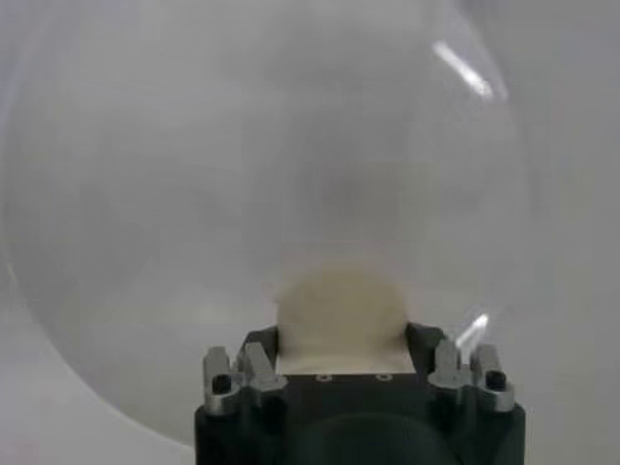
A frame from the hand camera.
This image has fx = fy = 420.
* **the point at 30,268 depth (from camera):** 9 in
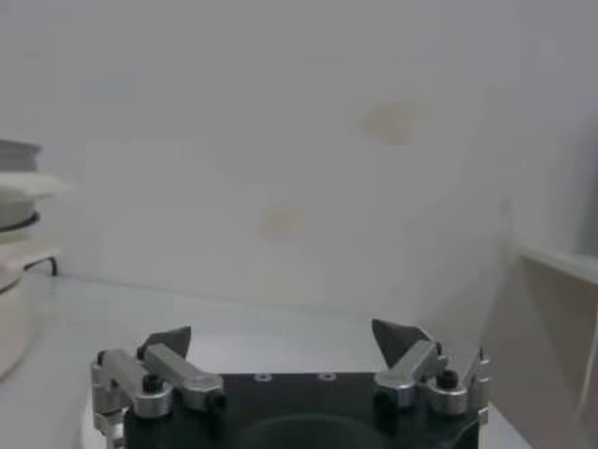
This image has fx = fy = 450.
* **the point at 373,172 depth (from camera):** 29 in
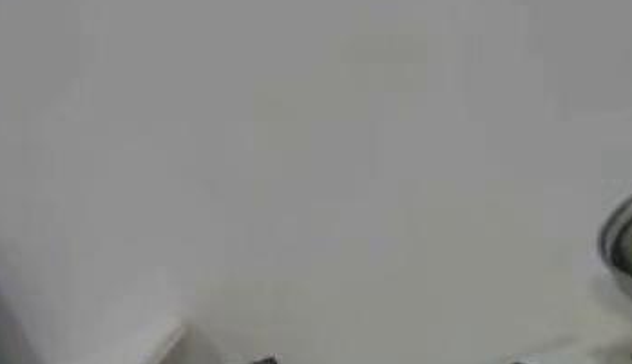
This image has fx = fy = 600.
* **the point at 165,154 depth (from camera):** 29 in
